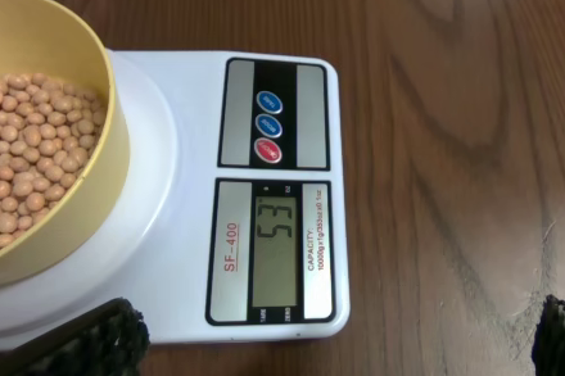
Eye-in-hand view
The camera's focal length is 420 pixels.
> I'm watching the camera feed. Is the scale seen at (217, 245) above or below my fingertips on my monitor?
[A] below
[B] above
[B] above
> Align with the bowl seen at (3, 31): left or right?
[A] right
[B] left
[B] left
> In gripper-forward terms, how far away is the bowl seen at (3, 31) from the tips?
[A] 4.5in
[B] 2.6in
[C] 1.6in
[A] 4.5in
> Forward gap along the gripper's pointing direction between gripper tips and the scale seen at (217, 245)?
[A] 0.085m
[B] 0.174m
[A] 0.085m
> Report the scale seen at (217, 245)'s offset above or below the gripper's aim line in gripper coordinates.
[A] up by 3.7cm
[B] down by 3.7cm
[B] down by 3.7cm
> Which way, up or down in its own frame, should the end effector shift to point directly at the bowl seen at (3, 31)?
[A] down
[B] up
[B] up
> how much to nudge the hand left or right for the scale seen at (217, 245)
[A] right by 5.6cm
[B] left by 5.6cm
[B] left by 5.6cm
